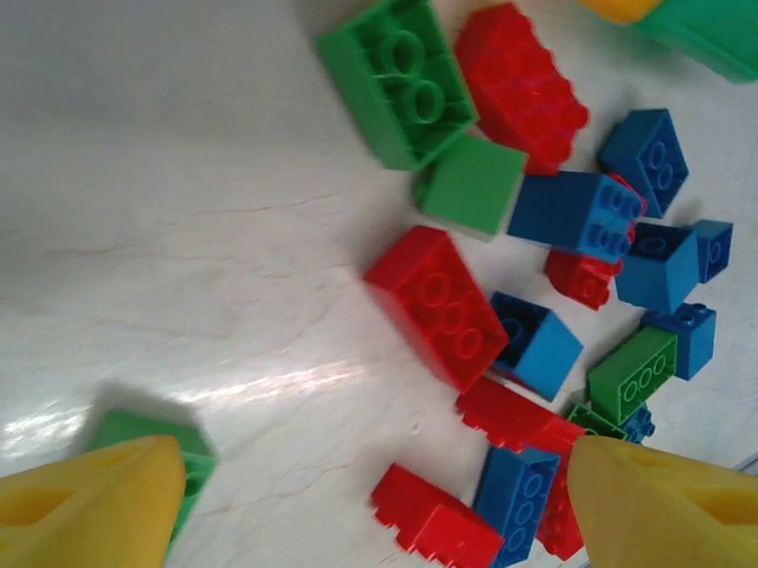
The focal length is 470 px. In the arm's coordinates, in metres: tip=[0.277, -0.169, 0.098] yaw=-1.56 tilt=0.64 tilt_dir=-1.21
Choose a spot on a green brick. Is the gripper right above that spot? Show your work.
Green brick: at (391, 62)
Spot straight below the gripper: (238, 342)
Error right in the picture ~ 0.044 m
Error up in the picture ~ 0.088 m
Picture right, in the arm's axes = (cos(yaw), sin(yaw)) = (cos(-1.56), sin(-1.56)) = (0.011, -1.000)
Picture up, in the arm's axes = (-sin(yaw), cos(yaw)) = (1.000, 0.011)
Move = error right * picture right + error up * picture up = 0.044 * (0.011, -1.000) + 0.088 * (1.000, 0.011) = (0.088, -0.043) m
Goal = tip + move = (0.277, -0.169) + (0.088, -0.043) = (0.365, -0.212) m
Length of the move = sqrt(0.088**2 + (-0.043)**2) = 0.098 m
Lined up (within 0.02 m)? 0.098 >= 0.02, so no
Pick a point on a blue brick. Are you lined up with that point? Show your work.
Blue brick: at (641, 150)
Spot straight below the gripper: (238, 342)
Error right in the picture ~ 0.190 m
Error up in the picture ~ 0.064 m
Picture right, in the arm's axes = (cos(yaw), sin(yaw)) = (cos(-1.56), sin(-1.56)) = (0.011, -1.000)
Picture up, in the arm's axes = (-sin(yaw), cos(yaw)) = (1.000, 0.011)
Move = error right * picture right + error up * picture up = 0.190 * (0.011, -1.000) + 0.064 * (1.000, 0.011) = (0.066, -0.189) m
Goal = tip + move = (0.277, -0.169) + (0.066, -0.189) = (0.343, -0.358) m
Length of the move = sqrt(0.066**2 + (-0.189)**2) = 0.200 m
Lined up (within 0.02 m)? 0.200 >= 0.02, so no
